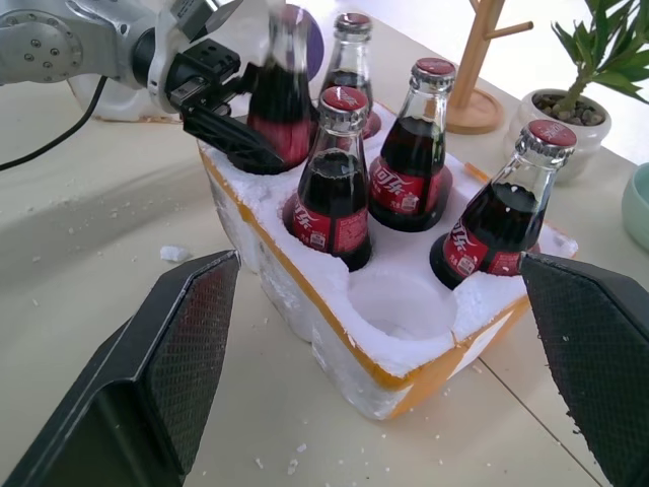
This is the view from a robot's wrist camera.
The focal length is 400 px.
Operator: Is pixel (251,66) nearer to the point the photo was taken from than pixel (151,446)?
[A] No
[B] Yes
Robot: [A]
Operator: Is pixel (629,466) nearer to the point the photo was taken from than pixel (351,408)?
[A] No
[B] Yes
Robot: [B]
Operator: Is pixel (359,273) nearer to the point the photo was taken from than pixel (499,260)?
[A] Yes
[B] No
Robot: [B]
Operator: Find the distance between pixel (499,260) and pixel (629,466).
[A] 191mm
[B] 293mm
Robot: [A]
